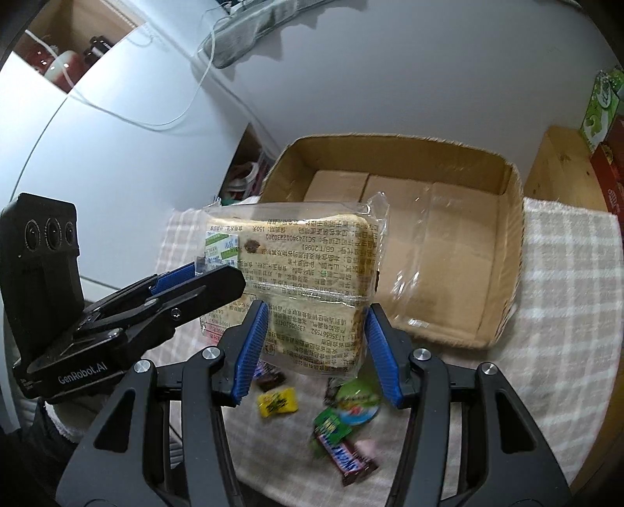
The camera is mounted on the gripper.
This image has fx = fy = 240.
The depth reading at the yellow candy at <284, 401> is 22.9 cm.
